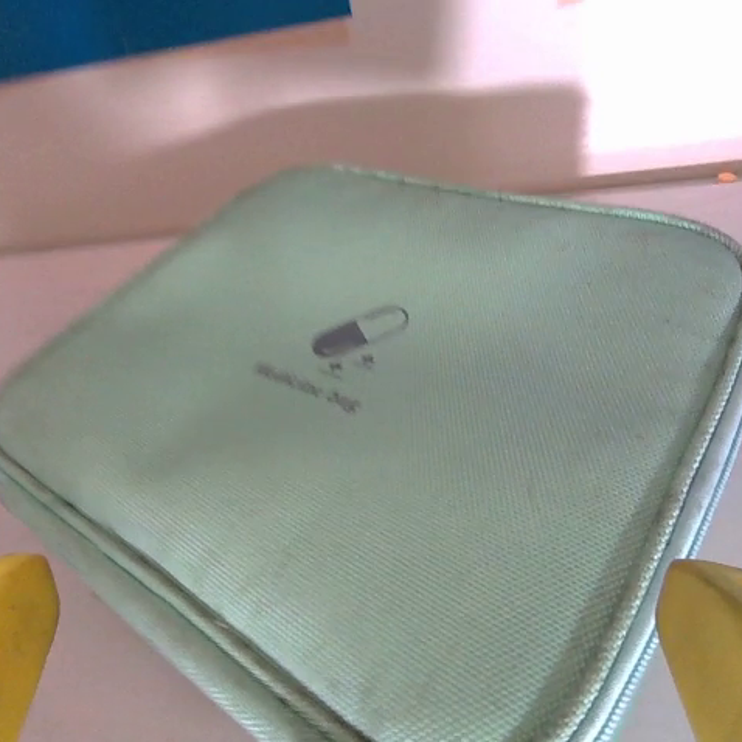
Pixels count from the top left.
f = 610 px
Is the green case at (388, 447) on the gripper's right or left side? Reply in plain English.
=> Going by the photo, right.
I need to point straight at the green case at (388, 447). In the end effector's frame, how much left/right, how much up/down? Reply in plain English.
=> Shift 1.0 centimetres to the right and 3.6 centimetres down.
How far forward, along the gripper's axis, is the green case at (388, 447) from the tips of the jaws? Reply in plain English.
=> Roughly 9.2 centimetres ahead of the tips.
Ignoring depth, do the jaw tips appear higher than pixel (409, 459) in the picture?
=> No.
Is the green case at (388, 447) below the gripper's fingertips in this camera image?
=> No.
